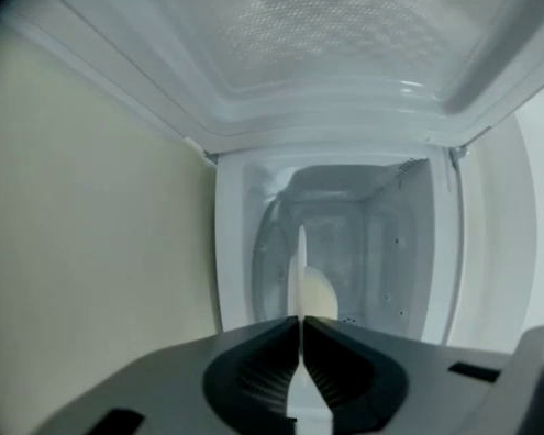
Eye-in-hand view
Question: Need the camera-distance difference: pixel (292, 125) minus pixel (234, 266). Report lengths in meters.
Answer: -0.042 metres

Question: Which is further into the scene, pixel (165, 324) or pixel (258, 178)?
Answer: pixel (258, 178)

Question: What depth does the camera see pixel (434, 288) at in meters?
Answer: 0.092 metres

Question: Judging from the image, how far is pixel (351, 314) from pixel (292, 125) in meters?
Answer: 0.404 metres

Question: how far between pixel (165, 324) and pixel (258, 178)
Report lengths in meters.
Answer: 0.163 metres

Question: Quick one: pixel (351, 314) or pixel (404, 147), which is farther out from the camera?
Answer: pixel (351, 314)

